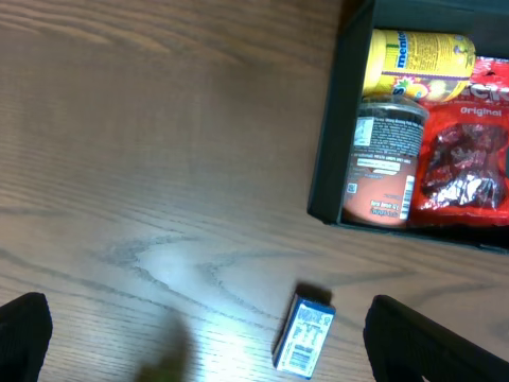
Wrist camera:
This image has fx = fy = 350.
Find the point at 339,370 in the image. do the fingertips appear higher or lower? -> Higher.
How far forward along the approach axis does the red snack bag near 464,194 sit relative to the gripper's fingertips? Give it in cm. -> About 19.5 centimetres.
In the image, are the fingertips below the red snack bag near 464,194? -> Yes.
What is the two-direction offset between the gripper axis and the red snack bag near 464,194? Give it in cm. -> Right by 22.7 centimetres; down by 6.1 centimetres.
